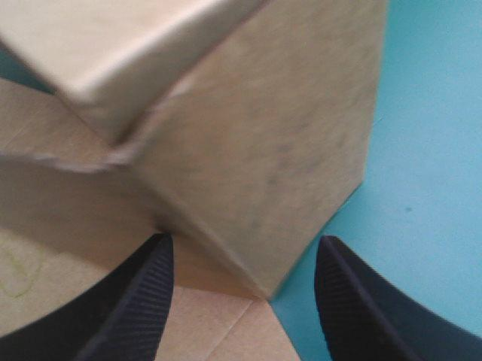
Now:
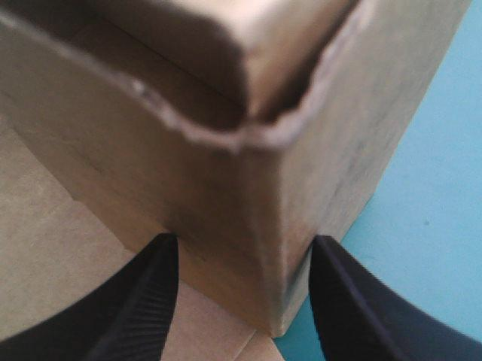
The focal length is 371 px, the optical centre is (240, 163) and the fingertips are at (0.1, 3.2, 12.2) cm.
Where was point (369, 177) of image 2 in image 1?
[333, 169]
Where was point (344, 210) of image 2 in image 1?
[308, 196]
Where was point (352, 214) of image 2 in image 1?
[330, 199]
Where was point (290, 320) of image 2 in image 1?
[273, 281]
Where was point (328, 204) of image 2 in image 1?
[266, 191]
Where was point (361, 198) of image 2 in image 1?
[339, 186]
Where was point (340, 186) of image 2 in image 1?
[277, 178]
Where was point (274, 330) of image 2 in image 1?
[256, 292]
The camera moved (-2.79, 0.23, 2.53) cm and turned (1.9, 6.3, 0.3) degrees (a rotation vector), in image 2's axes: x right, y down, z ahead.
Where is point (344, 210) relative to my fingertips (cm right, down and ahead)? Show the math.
Match in image 1: (308, 196)
Lens distortion: small
Without the rotation = (308, 196) rotated by (-1.9, -6.3, -0.3) degrees = (267, 208)
Shift in x = 267 - 344 = -77 px
Pixels from centre = 267 - 240 = 27 px
Depth = (focal length * move right - pixels from centre * move ahead) / shift = (371 * (-2.79) - 27 * 2.53) / (-77) = (-1035.09 - 68.31) / (-77) = -1103.4 / (-77) = 14.3 cm
Right of the camera = (x - centre x) * depth / focal length = (344 - 240) * 14.3 / 371 = 4.0 cm
Down from the camera = (y - centre y) * depth / focal length = (210 - 163) * 14.3 / 371 = 1.8 cm
Offset = (right, down, depth) - fingertips = (4.0, 1.8, 14.3) - (0.1, 3.2, 12.2) = (3.9, -1.4, 2.1) cm
Between the fingers? no
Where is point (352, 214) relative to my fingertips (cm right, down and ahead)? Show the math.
Match in image 1: (330, 199)
Lens distortion: small
Without the rotation = (330, 199) rotated by (-1.9, -6.3, -0.3) degrees = (288, 210)
Shift in x = 288 - 352 = -64 px
Pixels from centre = 288 - 240 = 48 px
Depth = (focal length * move right - pixels from centre * move ahead) / shift = (371 * (-2.79) - 48 * 2.53) / (-64) = (-1035.09 - 121.44) / (-64) = -1156.53 / (-64) = 18.1 cm
Right of the camera = (x - centre x) * depth / focal length = (352 - 240) * 18.1 / 371 = 5.5 cm
Down from the camera = (y - centre y) * depth / focal length = (214 - 163) * 18.1 / 371 = 2.5 cm
Offset = (right, down, depth) - fingertips = (5.5, 2.5, 18.1) - (0.1, 3.2, 12.2) = (5.4, -0.7, 5.9) cm
Between the fingers? no
